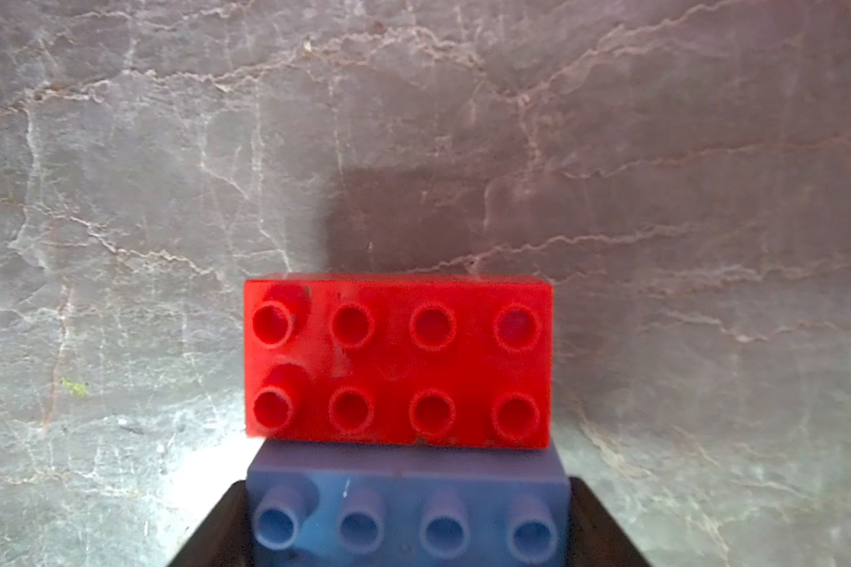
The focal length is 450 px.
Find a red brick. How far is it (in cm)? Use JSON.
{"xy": [397, 362], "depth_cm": 8.9}
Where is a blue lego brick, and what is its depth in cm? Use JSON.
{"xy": [404, 562], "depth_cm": 8.6}
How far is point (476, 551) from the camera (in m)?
0.085
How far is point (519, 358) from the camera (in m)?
0.088
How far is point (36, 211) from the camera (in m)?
0.134
